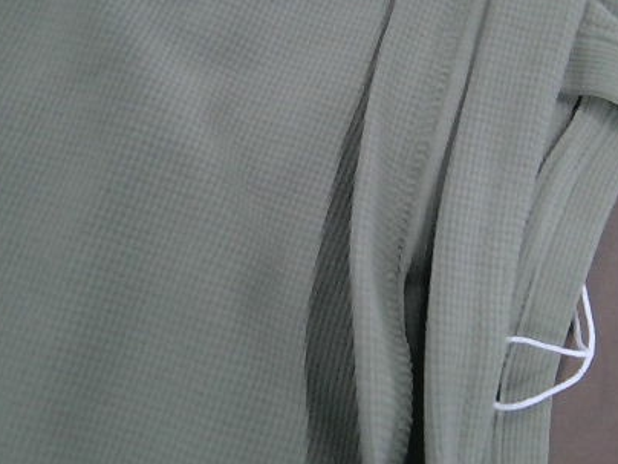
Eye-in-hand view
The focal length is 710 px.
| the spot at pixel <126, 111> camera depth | 20.2 cm |
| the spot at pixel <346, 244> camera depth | 20.4 cm |
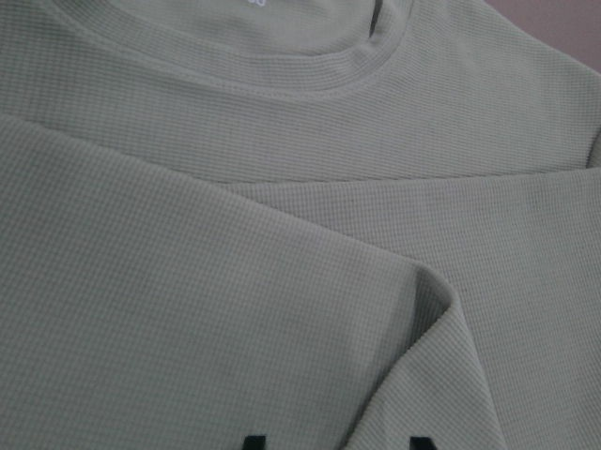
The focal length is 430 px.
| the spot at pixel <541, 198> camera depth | 23.6 cm |
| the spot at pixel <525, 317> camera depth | 21.2 cm |
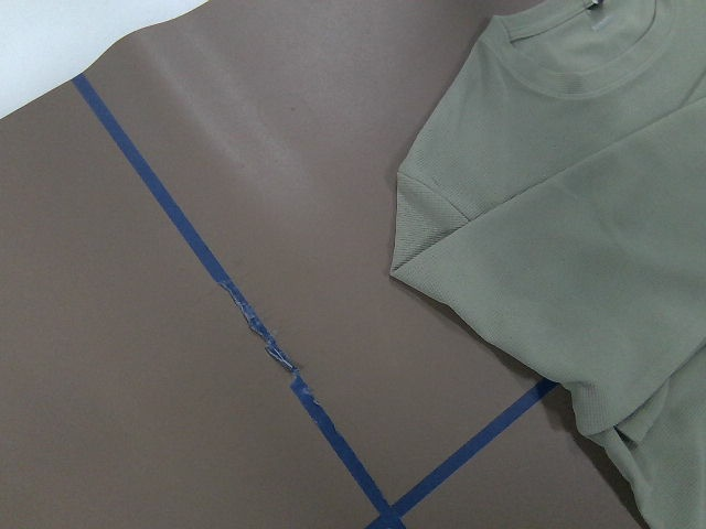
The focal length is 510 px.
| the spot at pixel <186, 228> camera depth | 38.0 cm |
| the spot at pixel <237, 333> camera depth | 36.8 cm |
